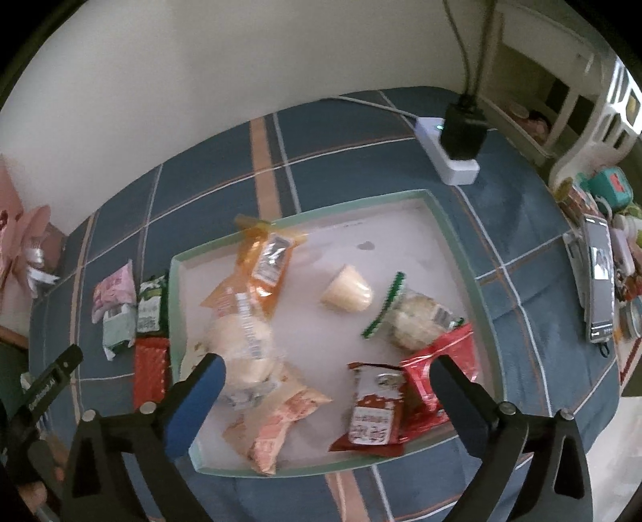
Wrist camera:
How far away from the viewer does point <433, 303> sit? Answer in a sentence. Point <433, 303> lies at roughly 196 millimetres from the camera.
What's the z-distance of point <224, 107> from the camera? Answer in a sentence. The distance between the lens and point <224, 107> is 332 millimetres.
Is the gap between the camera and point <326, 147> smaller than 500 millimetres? Yes.
